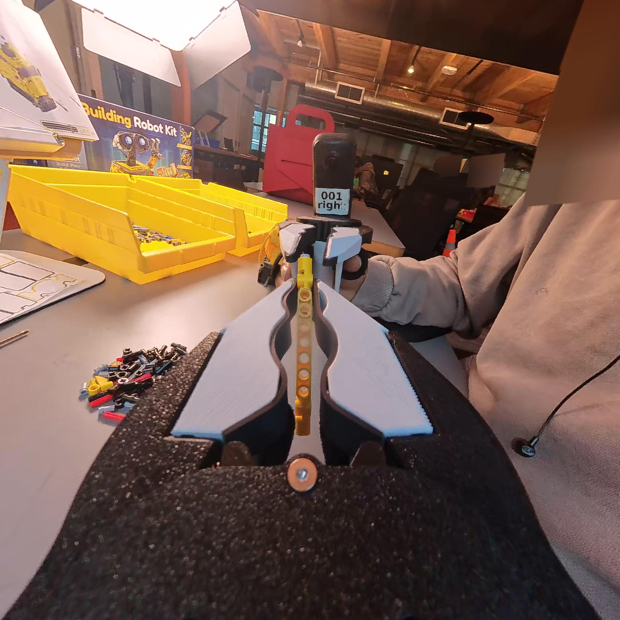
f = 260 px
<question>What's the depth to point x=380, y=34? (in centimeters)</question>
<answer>Around 292.4 cm.</answer>
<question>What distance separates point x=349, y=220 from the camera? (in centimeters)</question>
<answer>Estimated at 28.2 cm.</answer>
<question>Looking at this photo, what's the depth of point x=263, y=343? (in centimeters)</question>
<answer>That's 9.1 cm.</answer>
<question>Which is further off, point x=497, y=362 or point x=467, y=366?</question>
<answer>Looks like point x=467, y=366.</answer>
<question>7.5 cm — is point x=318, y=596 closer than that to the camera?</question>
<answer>Yes</answer>
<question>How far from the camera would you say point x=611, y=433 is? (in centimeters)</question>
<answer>16.2 cm from the camera.</answer>
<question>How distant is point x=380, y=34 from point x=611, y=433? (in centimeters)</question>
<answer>About 424.8 cm.</answer>
